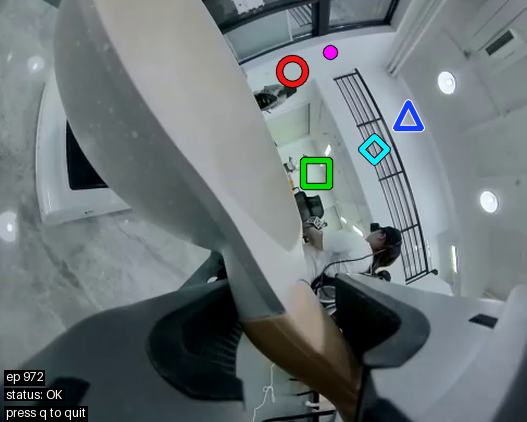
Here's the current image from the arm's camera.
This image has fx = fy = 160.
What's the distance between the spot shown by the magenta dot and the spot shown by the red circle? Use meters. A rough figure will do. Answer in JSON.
{"estimate_m": 0.9}
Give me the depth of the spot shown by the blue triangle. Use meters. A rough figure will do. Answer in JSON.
{"estimate_m": 2.6}
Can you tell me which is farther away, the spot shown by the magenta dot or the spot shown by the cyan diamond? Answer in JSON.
{"estimate": "spot shown by the cyan diamond"}
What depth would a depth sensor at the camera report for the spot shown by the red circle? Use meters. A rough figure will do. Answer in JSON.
{"estimate_m": 2.7}
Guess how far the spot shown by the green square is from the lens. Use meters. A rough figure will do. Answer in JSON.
{"estimate_m": 6.4}
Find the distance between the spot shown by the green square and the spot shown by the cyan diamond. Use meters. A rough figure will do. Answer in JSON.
{"estimate_m": 3.4}
